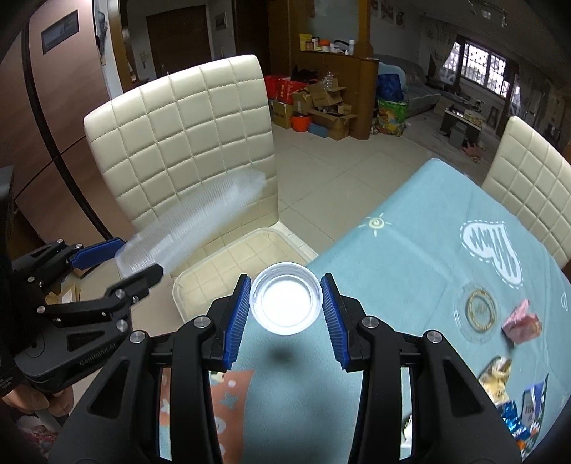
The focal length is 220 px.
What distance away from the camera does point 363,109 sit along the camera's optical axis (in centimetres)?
181.2

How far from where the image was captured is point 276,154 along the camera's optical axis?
188.2 cm

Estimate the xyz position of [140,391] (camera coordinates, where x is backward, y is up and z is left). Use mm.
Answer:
(-39, -46, 41)

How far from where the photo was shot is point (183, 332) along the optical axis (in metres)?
0.07

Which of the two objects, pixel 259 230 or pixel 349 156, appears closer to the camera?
pixel 259 230

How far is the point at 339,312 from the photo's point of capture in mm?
82

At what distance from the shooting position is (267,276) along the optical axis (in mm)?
128

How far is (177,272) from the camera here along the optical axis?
575mm

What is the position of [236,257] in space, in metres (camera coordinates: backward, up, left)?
(-0.494, -0.065, 0.111)

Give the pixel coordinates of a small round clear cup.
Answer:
(284, 303)

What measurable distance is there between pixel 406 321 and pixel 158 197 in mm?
488

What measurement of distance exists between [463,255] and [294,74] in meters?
2.31

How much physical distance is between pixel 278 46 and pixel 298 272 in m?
2.71

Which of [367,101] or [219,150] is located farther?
[367,101]

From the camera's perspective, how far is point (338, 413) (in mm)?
144

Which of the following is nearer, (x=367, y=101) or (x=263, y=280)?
(x=263, y=280)

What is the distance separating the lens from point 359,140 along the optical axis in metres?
2.03

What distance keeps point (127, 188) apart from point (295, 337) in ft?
1.32
